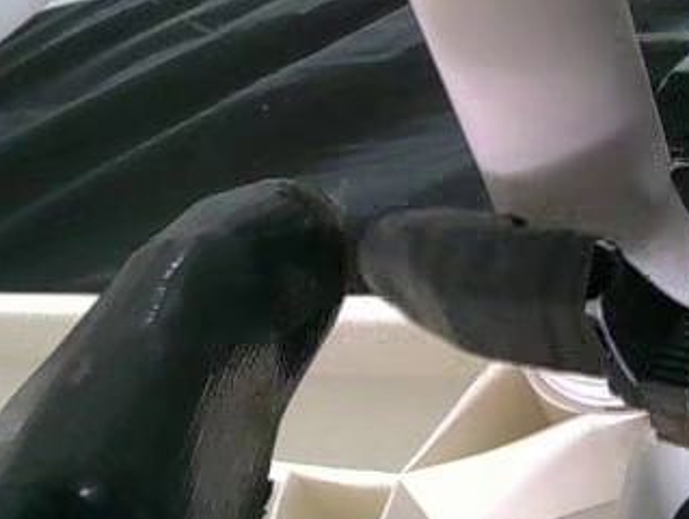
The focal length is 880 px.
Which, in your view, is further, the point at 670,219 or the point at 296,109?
the point at 296,109

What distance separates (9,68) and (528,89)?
611mm

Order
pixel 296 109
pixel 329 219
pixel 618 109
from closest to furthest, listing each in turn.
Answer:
pixel 329 219 < pixel 618 109 < pixel 296 109

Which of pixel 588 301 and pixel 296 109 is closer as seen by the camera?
pixel 588 301

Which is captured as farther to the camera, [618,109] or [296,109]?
[296,109]

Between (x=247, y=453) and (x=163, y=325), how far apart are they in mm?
14

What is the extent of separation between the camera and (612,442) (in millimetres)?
176

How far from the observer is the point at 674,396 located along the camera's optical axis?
0.116 m

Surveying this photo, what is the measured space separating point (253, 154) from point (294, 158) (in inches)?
1.05

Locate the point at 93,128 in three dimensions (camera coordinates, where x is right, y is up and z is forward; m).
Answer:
(-0.139, 0.075, 0.524)

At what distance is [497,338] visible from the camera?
13.0 centimetres

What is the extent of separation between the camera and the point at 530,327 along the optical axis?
0.124 meters

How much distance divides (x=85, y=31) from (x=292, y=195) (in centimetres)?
63.7

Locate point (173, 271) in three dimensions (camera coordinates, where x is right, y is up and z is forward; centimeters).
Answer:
(-1.4, -0.1, 7.6)

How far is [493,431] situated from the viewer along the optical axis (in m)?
0.196

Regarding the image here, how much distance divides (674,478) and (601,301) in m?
0.096

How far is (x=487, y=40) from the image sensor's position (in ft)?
0.468

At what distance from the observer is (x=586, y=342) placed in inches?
4.67

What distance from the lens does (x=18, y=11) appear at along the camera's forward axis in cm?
76.9

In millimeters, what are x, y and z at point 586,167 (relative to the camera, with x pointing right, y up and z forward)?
(43, 16, 151)

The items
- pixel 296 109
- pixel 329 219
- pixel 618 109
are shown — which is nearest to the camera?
pixel 329 219

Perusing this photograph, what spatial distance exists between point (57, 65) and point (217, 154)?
0.851 feet

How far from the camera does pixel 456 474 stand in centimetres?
18.8
